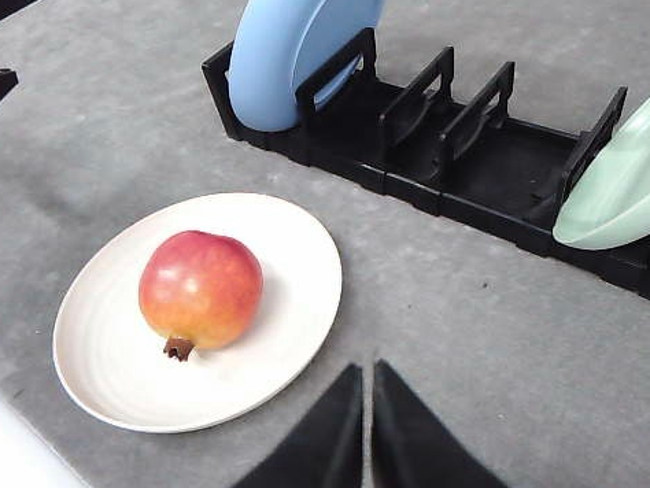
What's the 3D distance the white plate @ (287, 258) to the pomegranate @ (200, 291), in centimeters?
Approx. 10.2 centimeters.
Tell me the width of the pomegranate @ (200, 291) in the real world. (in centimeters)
Approx. 7.8 centimeters.
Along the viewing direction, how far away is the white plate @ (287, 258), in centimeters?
Approx. 46.9 centimeters.
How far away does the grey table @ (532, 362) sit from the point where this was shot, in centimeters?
Approx. 39.0 centimeters.
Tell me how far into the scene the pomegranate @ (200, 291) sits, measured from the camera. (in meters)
Approx. 0.377 meters.
